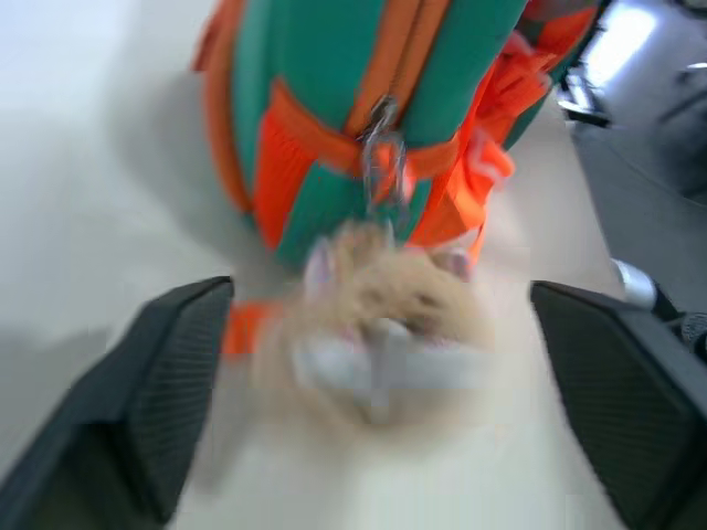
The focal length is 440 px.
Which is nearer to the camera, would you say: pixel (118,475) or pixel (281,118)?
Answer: Pixel (118,475)
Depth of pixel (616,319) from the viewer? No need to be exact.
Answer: 7 cm
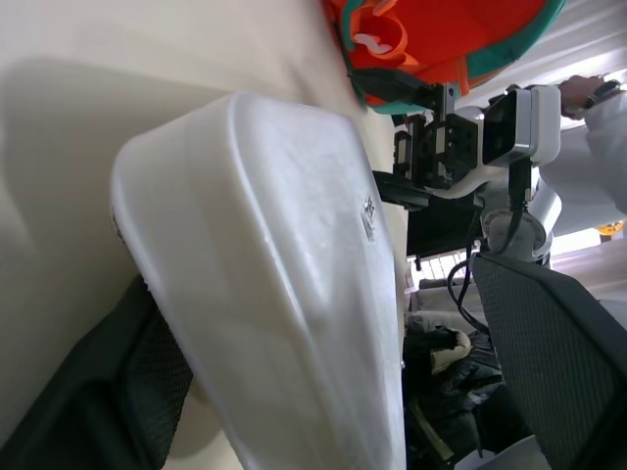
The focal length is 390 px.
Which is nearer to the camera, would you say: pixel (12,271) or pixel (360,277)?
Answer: Pixel (12,271)
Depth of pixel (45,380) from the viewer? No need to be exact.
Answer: 7 cm
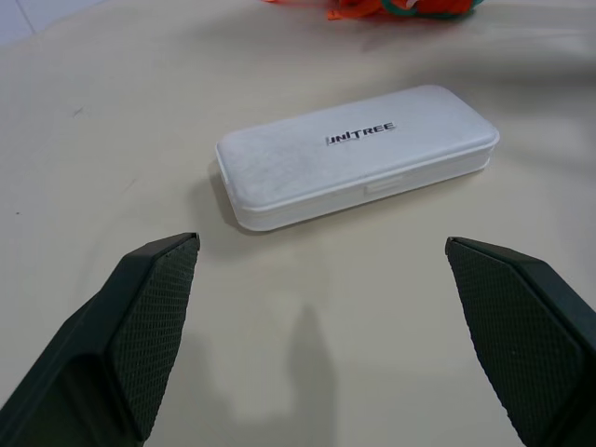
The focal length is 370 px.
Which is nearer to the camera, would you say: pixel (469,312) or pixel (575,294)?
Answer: Pixel (575,294)
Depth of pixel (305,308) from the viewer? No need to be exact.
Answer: 18 cm
